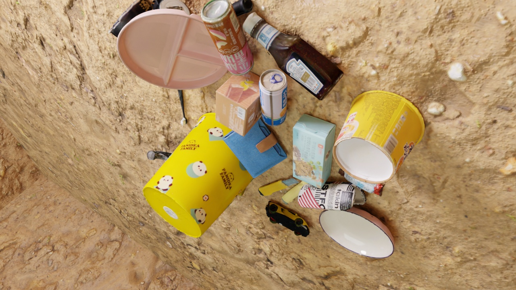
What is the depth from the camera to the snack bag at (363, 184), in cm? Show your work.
Edges: (338, 172), (383, 187)
Actual size across the line of sight ≈ 10.2 cm
Apparent size = sqrt((383 - 338)^2 + (187 - 172)^2) = 47 px
Focal length ≈ 370 px
Depth = focal length * actual size / apparent size = 370 * 10.2 / 47 = 80.3 cm
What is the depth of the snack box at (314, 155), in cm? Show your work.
Edges: (315, 117), (307, 183)
Actual size across the line of sight ≈ 14.6 cm
Apparent size = sqrt((315 - 307)^2 + (183 - 117)^2) = 66 px
Depth = focal length * actual size / apparent size = 370 * 14.6 / 66 = 81.8 cm
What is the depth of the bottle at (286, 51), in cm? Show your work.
Edges: (246, 18), (333, 87)
Actual size across the line of sight ≈ 19.7 cm
Apparent size = sqrt((333 - 246)^2 + (87 - 18)^2) = 111 px
Depth = focal length * actual size / apparent size = 370 * 19.7 / 111 = 65.7 cm
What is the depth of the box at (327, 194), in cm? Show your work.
Edges: (297, 196), (365, 196)
Actual size across the line of sight ≈ 16.1 cm
Apparent size = 365 - 297 = 68 px
Depth = focal length * actual size / apparent size = 370 * 16.1 / 68 = 87.6 cm
